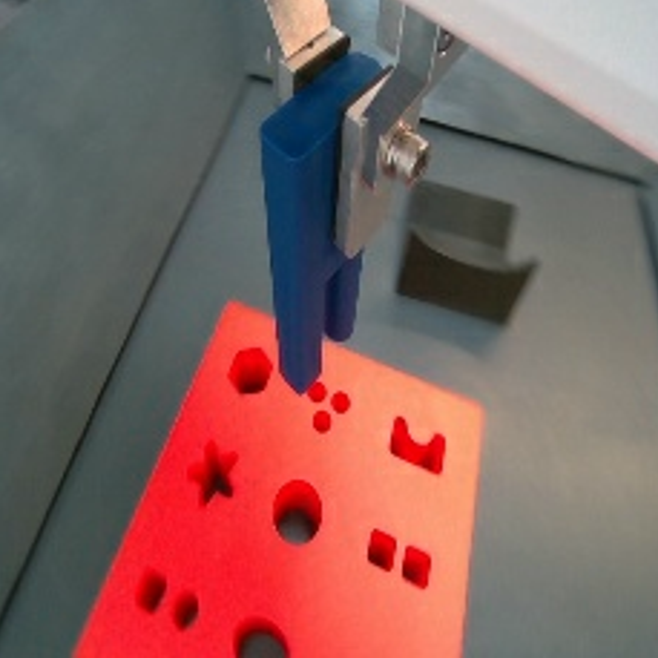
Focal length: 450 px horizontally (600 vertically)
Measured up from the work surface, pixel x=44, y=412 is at 3.6 centimeters.
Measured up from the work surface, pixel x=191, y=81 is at 5.5 centimeters.
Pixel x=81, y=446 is 0.0 centimeters above the work surface.
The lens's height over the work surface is 37.6 centimeters.
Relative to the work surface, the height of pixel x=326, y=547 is 4.9 centimeters.
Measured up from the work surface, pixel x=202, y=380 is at 5.0 centimeters.
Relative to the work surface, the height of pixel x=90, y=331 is 3.3 centimeters.
